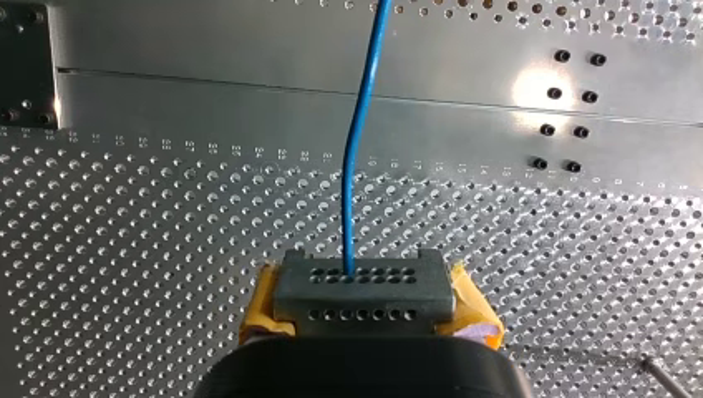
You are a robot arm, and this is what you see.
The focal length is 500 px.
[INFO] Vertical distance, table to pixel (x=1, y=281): 0.0 cm
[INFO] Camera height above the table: 43.2 cm
